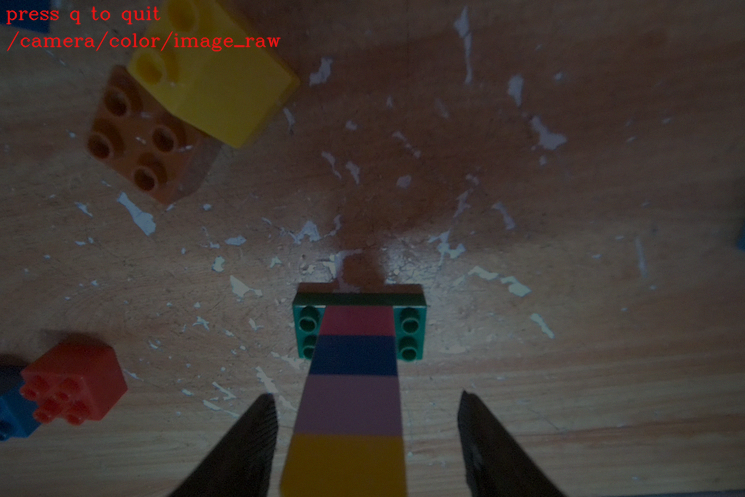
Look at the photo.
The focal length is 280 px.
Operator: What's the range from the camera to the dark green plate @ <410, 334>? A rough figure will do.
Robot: about 14 centimeters
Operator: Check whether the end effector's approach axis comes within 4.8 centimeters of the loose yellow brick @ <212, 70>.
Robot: no
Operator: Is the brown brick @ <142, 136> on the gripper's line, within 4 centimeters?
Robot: no
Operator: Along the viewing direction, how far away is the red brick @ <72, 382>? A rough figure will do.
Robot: about 14 centimeters
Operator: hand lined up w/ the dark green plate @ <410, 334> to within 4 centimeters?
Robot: yes
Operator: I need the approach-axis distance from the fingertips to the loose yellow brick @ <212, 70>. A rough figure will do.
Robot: about 3 centimeters
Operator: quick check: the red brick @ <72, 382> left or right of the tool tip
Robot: left
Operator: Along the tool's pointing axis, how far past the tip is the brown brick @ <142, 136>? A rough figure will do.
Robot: about 4 centimeters
